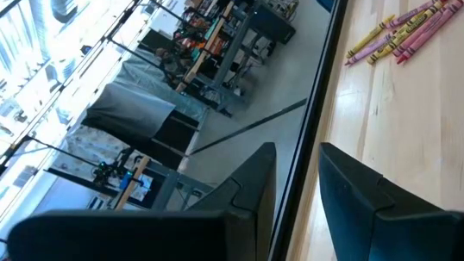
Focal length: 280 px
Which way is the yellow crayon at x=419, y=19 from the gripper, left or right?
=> right
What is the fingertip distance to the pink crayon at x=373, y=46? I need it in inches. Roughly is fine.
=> 14
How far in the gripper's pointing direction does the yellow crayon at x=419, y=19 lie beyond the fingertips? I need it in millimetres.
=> 268
